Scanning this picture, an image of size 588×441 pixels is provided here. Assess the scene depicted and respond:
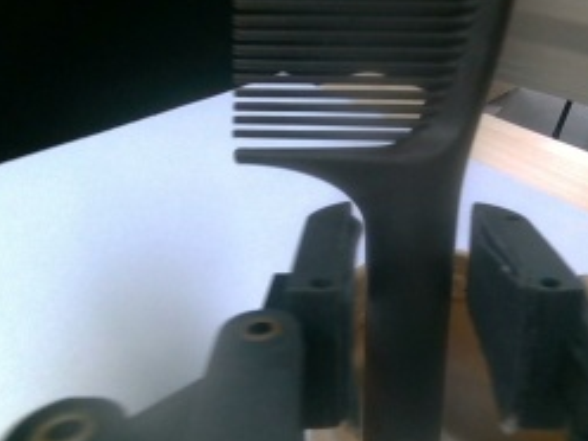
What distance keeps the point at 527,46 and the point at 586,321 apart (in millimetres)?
1563

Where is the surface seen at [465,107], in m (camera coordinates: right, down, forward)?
(0.030, -0.019, 0.085)

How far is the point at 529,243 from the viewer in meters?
0.082

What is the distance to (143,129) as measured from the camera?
0.418m

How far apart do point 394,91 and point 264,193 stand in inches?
9.21

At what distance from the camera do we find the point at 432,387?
97 millimetres

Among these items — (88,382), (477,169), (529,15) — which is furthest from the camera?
(529,15)

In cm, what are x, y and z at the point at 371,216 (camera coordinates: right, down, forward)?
(1.4, -0.1, 9.2)

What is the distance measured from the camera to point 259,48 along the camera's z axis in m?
0.091

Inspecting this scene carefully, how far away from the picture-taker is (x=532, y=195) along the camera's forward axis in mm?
283

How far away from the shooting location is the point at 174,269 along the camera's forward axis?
0.889 ft

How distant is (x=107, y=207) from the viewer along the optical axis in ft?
1.081

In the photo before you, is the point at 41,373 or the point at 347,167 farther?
the point at 41,373

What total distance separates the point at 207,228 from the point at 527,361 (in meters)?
0.241

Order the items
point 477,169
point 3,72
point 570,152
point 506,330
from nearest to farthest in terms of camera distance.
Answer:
point 506,330 → point 477,169 → point 570,152 → point 3,72

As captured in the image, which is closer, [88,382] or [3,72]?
[88,382]

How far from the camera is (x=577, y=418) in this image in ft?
0.208

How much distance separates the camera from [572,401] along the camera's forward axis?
0.065m

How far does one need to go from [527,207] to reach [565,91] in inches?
51.42

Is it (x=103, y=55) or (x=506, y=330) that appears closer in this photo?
(x=506, y=330)

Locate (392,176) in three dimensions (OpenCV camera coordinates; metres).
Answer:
(0.017, -0.008, 0.088)

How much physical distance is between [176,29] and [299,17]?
2.771 feet

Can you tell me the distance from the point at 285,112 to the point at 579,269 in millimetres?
198
